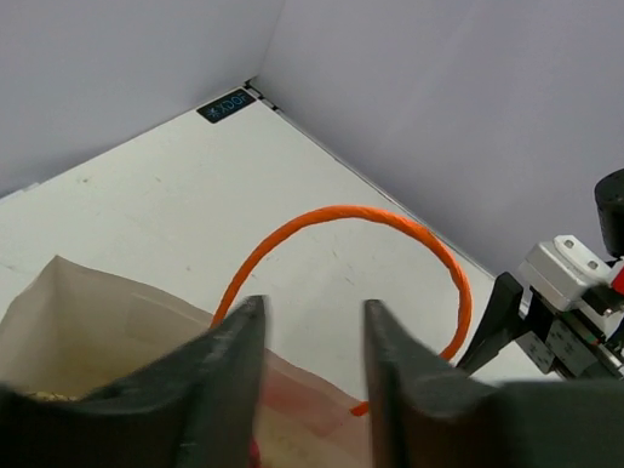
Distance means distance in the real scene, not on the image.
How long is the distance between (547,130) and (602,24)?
0.14 meters

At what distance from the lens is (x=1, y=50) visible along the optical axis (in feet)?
1.30

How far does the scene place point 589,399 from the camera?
1.27 inches

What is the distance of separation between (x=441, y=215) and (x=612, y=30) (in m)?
0.34

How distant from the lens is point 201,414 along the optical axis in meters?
0.08

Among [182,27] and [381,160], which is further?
[381,160]

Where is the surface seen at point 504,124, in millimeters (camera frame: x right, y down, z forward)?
(268, -153, 658)

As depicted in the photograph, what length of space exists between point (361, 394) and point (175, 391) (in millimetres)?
472

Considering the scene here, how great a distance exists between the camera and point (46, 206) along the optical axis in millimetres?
512

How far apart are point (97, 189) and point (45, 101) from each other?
112mm

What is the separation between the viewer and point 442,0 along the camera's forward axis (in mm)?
616

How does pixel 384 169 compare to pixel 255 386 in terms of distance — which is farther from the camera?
pixel 384 169

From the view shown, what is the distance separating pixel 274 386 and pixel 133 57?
441 mm

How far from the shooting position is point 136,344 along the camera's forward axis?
0.22 metres

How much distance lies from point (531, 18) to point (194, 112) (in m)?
0.46

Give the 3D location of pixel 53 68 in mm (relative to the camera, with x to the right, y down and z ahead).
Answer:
(-237, -152, 451)

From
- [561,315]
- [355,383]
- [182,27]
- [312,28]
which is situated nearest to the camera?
[561,315]

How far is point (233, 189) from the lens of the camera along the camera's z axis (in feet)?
2.06

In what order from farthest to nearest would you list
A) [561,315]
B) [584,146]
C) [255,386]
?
[584,146] > [561,315] > [255,386]

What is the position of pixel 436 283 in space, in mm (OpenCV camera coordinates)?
(179, 70, 673)

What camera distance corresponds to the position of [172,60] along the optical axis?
1.937 feet

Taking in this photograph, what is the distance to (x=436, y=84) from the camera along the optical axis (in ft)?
2.21
